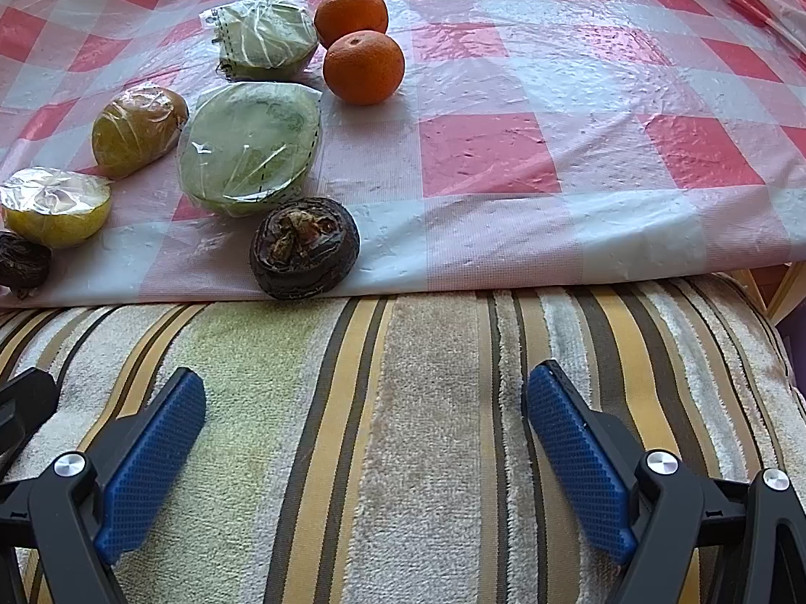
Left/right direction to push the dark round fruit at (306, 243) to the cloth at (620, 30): right.
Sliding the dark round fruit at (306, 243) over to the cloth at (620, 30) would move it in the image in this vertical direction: up.
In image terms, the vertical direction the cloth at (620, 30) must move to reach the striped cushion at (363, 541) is down.
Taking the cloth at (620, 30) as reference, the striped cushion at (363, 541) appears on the left side in the photo.
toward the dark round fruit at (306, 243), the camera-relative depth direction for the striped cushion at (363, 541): farther
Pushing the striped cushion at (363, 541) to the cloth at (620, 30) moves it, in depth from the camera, farther
